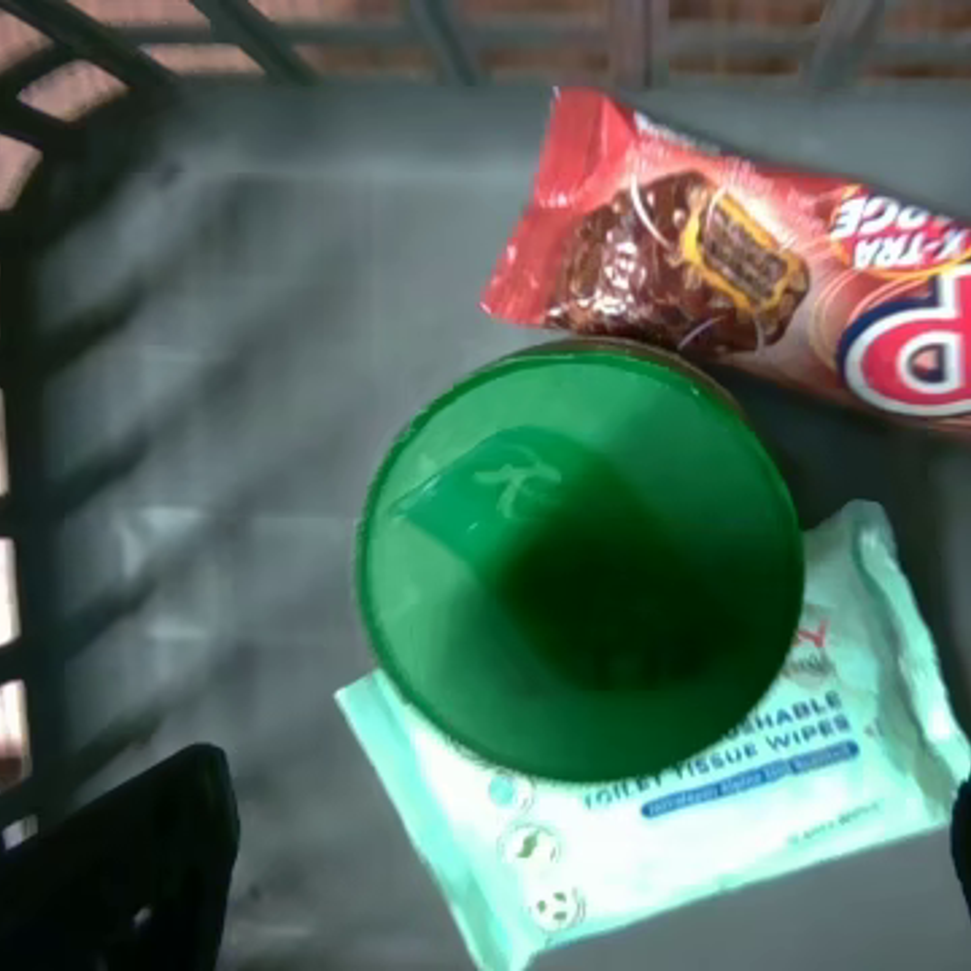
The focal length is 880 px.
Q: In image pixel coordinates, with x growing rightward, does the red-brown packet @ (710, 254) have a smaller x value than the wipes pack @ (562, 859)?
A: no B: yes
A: A
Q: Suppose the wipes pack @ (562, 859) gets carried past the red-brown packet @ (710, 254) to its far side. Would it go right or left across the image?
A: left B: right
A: B
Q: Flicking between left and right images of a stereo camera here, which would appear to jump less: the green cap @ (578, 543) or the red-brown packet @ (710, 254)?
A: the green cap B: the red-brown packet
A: B
